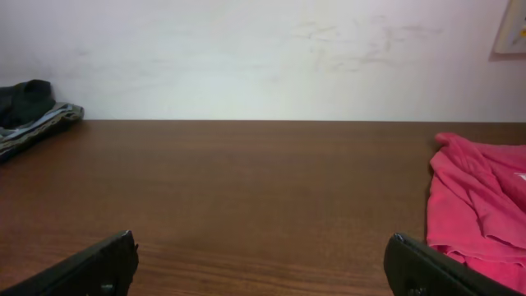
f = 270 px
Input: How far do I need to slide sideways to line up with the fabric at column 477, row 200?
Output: 278 millimeters to the right
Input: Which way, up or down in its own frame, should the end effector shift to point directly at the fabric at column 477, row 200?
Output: down
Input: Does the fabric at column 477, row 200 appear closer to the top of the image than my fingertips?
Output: yes
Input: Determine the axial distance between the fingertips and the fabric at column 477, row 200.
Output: 211 millimeters
